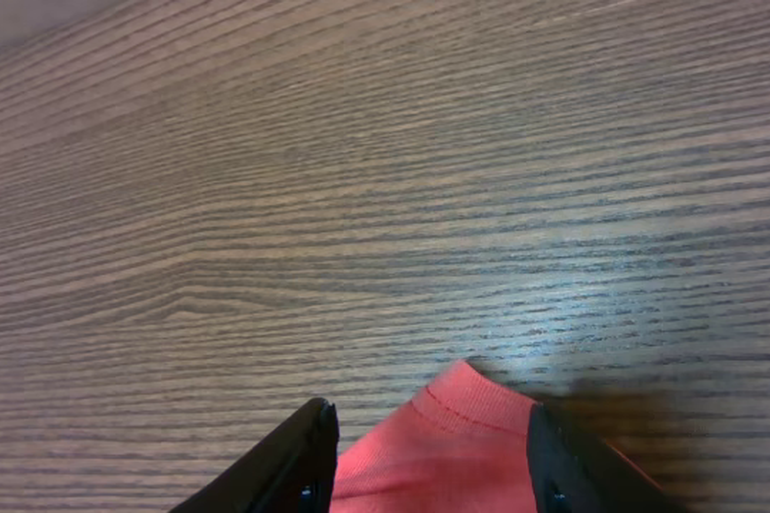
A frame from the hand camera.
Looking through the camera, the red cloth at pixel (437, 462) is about 12.8 centimetres away.
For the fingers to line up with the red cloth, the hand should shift 0.2 centimetres to the right.
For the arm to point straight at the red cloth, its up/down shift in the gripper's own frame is 3.5 centimetres down.
